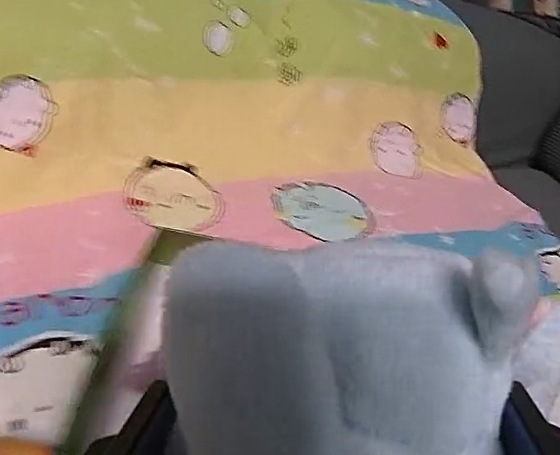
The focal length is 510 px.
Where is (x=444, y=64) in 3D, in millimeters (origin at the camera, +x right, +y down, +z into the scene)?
(224, -230, 655)

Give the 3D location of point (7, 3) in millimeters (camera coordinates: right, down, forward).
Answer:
(-282, -227, 425)

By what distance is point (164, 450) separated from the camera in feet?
0.291

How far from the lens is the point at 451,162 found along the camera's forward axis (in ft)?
2.247

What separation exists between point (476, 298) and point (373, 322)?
0.018 m

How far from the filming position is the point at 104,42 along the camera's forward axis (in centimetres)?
46.7

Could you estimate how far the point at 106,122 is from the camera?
0.487 meters

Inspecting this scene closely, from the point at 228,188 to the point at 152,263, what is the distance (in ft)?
0.676

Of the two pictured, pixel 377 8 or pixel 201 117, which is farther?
pixel 377 8

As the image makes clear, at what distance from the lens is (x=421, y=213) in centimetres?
57.0

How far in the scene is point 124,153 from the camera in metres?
0.505

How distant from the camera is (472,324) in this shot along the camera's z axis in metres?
0.081

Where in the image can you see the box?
(111, 372)

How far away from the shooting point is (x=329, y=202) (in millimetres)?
543

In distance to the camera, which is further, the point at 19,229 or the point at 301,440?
the point at 19,229

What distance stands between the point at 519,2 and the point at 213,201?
844 millimetres

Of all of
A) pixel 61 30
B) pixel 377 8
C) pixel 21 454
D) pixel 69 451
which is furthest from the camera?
pixel 377 8

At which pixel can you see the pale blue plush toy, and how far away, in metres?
[334,347], 0.079 metres
